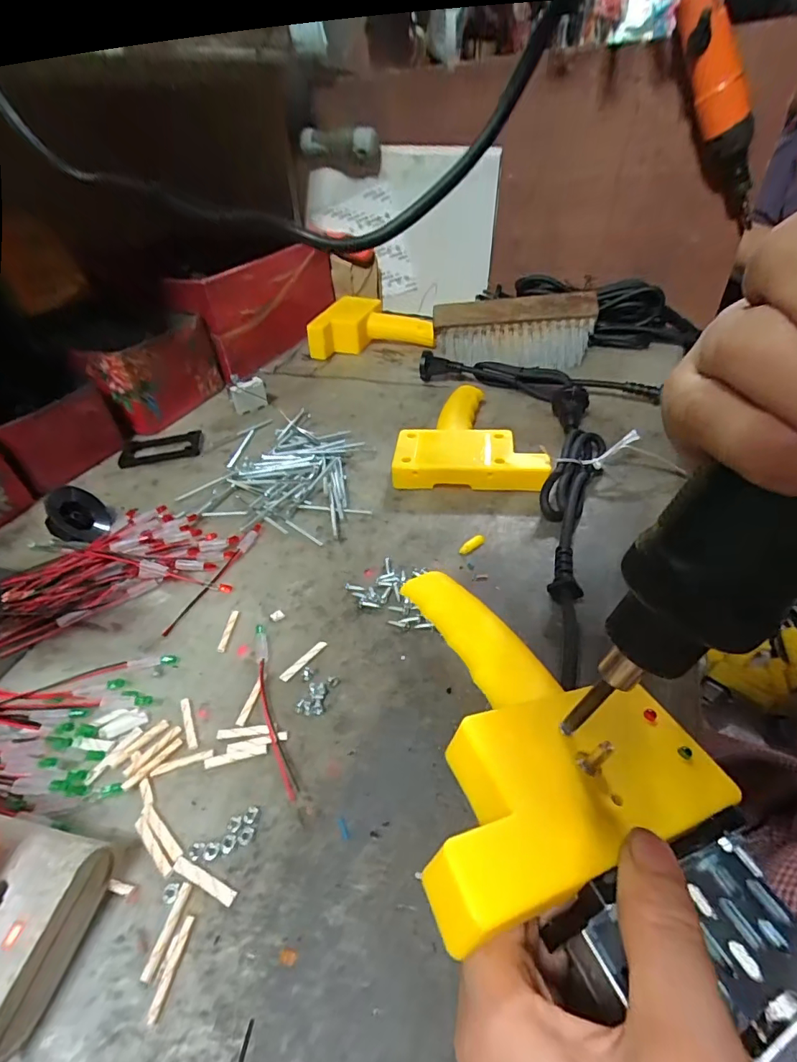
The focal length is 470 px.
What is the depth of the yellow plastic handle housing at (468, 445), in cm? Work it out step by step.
Edges: (391, 460), (552, 463)
Actual size ≈ 14.8 cm
Size in pixels = sqrt((552 - 391)^2 + (463 - 460)^2) = 161 px
Distance from the camera = focal length * actual size / size in pixels = 470 * 14.8 / 161 = 43.2 cm
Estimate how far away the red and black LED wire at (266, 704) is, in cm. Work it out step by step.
Edges: (257, 625), (293, 804)
Actual size ≈ 9.9 cm
Size in pixels = sqrt((293 - 257)^2 + (804 - 625)^2) = 183 px
Distance from the camera = focal length * actual size / size in pixels = 470 * 9.9 / 183 = 25.4 cm
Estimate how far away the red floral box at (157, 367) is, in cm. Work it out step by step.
Edges: (80, 369), (205, 323)
Actual size ≈ 14.5 cm
Size in pixels = sqrt((205 - 80)^2 + (369 - 323)^2) = 133 px
Distance from the camera = focal length * actual size / size in pixels = 470 * 14.5 / 133 = 51.2 cm
